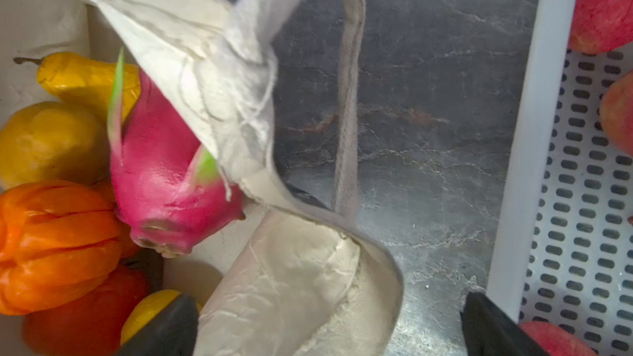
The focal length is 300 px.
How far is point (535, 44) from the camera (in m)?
0.129
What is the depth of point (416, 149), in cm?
23.9
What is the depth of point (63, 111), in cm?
20.5
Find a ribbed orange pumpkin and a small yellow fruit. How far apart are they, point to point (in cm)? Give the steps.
Ribbed orange pumpkin: at (52, 245), depth ≈ 16.4 cm
Small yellow fruit: at (48, 143), depth ≈ 19.5 cm
Difference in the image plane ≈ 6.0 cm
Depth difference = 19.5 − 16.4 = 3.1 cm
Total distance = √(difference in the image plane² + depth difference²) = √(6.0² + 3.1²) = 6.8 cm
